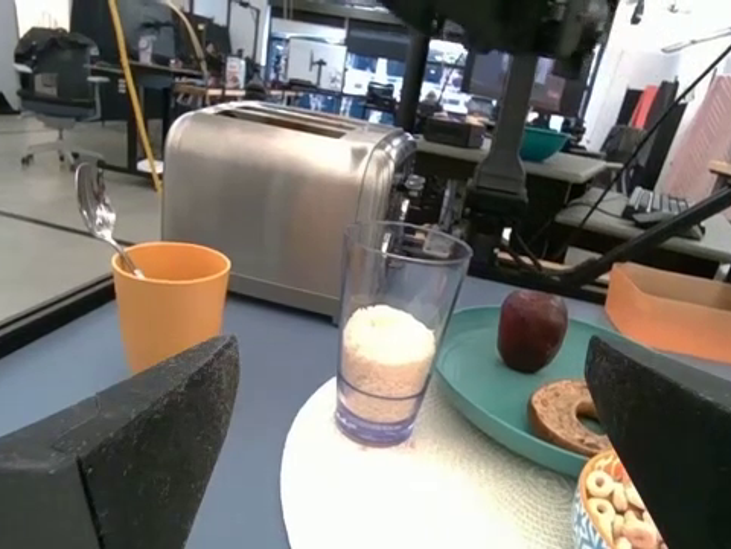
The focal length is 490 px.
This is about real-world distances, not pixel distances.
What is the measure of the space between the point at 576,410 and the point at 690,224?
442mm

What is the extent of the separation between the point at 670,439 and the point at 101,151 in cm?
527.6

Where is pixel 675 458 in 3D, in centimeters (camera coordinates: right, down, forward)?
(5.1, 3.0, 8.0)

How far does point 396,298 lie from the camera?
0.319 meters

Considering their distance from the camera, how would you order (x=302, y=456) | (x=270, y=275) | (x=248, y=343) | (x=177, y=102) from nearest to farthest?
(x=302, y=456)
(x=248, y=343)
(x=270, y=275)
(x=177, y=102)

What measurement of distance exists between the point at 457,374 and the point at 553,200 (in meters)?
0.680

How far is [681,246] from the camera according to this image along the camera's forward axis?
918mm

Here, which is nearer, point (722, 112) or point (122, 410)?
point (122, 410)

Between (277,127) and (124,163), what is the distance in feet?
14.537

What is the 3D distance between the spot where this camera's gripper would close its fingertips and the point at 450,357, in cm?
37.9

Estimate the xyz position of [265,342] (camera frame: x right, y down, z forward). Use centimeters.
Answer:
(-9.7, 6.6, 48.1)

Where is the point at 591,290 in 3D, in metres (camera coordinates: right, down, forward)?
(0.346, 0.025, 0.751)

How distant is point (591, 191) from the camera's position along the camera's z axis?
1156mm

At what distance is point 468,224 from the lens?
75.5 cm

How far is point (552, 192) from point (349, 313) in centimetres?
80.2

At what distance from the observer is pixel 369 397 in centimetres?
34.6

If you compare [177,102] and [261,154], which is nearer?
[261,154]

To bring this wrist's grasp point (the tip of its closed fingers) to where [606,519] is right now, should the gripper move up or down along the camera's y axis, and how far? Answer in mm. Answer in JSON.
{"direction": "down", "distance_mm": 110}

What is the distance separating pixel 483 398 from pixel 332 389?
13.6 cm

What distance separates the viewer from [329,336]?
513mm

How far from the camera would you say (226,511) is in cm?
29.3

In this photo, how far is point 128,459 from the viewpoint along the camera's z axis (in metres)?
0.067

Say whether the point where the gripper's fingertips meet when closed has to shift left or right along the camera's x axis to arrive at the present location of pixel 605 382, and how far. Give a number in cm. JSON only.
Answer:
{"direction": "right", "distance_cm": 3.8}

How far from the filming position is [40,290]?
2.244m

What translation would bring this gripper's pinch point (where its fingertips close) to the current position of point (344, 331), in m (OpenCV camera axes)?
(-0.025, 0.020, 0.243)

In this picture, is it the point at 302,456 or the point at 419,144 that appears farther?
the point at 419,144

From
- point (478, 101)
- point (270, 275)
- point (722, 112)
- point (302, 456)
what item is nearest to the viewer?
point (302, 456)
